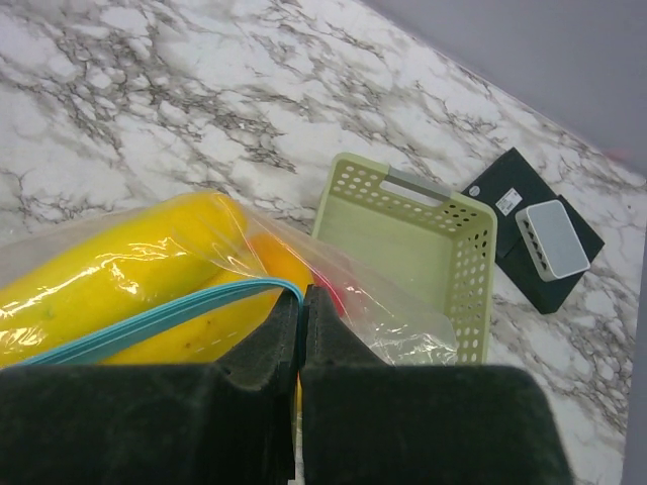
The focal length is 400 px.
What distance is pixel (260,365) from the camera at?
Close to 3.1 in.
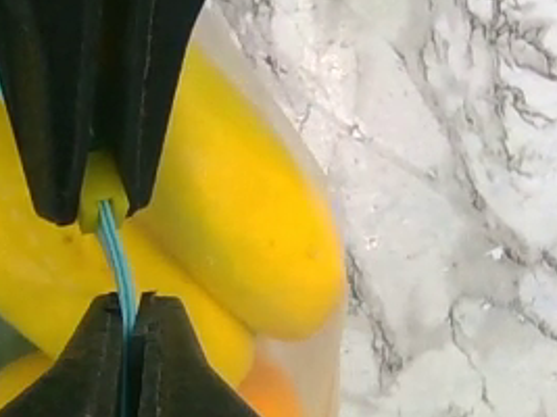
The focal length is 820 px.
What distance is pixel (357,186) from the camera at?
Close to 17.5 in.
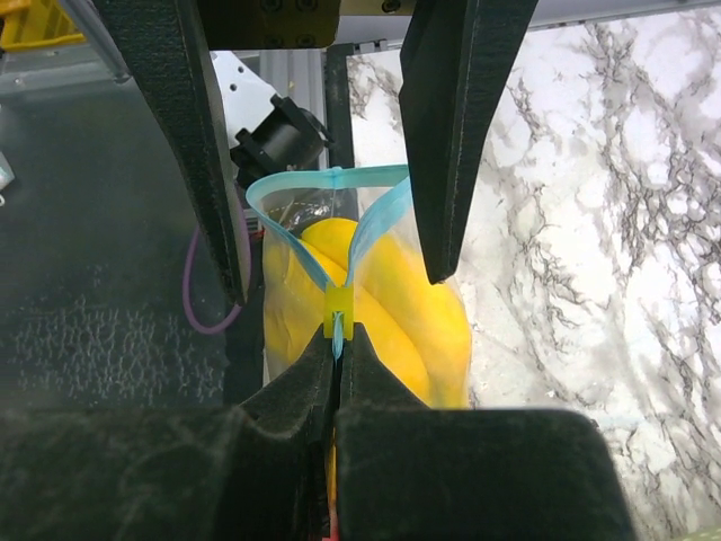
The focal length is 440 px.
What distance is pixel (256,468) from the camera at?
Close to 1.7 in.
